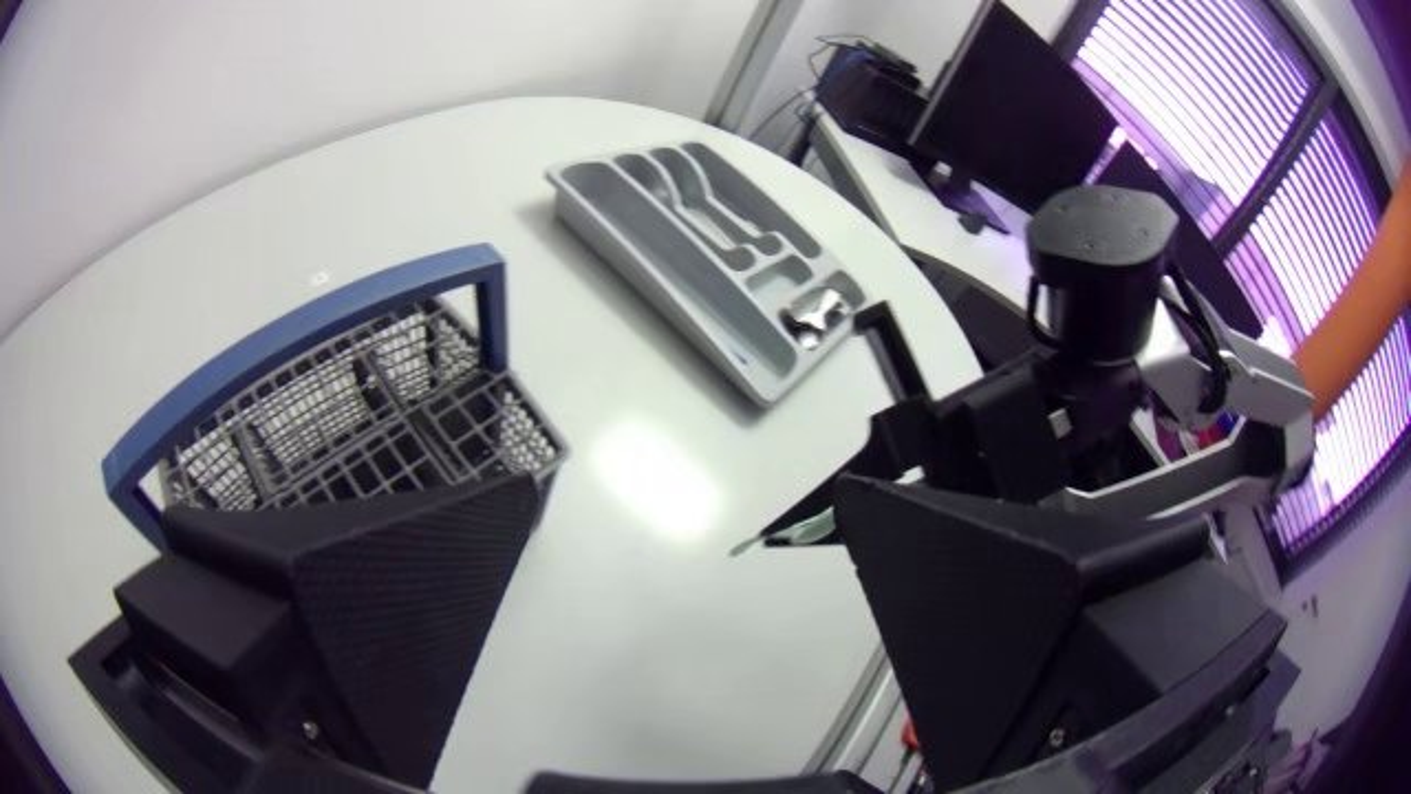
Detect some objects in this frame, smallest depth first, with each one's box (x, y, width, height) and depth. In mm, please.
1. metal utensil: [730, 507, 106, 49]; 212 mm
2. gray cutlery tray: [547, 141, 317, 265]; 543 mm
3. metal utensil: [783, 287, 66, 64]; 595 mm
4. black computer monitor: [908, 0, 208, 232]; 946 mm

